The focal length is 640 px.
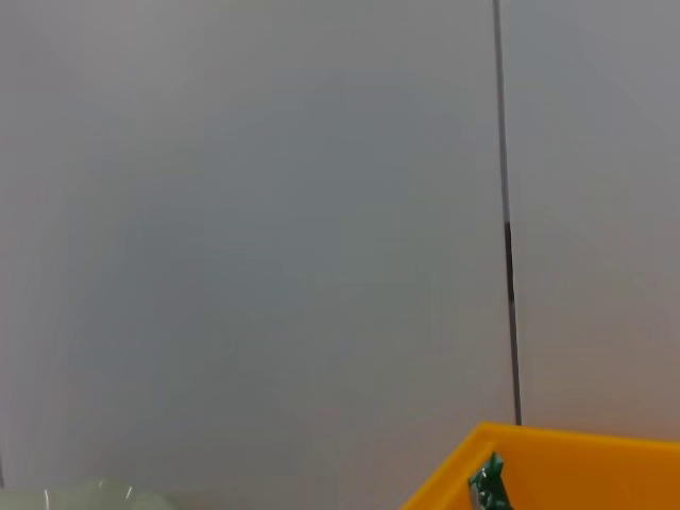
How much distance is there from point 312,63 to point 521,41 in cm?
11.7

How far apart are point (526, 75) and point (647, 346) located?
0.148 meters

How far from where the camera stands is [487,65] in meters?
0.335

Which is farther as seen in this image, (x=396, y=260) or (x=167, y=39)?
(x=167, y=39)

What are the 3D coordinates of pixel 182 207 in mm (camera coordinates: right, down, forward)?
(-107, -32, 417)

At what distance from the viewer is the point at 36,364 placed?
48.0cm

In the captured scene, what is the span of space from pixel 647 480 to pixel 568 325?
8.0cm

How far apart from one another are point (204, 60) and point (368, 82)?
0.110 m

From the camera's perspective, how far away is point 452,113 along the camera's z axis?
34.5 cm

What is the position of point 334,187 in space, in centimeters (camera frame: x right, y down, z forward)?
(-0.8, -4.1, 37.5)

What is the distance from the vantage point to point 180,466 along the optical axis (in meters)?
0.440

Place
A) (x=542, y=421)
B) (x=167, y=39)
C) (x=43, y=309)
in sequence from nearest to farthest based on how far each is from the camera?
(x=542, y=421), (x=167, y=39), (x=43, y=309)

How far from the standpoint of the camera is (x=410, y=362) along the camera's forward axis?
0.368 metres

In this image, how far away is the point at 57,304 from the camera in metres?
0.466

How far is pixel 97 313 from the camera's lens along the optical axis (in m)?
0.453

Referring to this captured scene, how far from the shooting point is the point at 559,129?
32.5 cm

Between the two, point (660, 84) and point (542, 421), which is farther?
point (542, 421)

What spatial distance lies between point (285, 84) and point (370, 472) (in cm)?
23.6

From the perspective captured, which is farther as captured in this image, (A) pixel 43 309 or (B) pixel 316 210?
(A) pixel 43 309

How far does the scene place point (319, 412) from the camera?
39.4cm

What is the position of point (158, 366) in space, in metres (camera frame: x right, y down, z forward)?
(-0.127, 0.074, 0.437)

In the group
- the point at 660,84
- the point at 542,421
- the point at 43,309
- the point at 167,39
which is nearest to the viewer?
the point at 660,84

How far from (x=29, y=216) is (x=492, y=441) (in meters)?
0.355
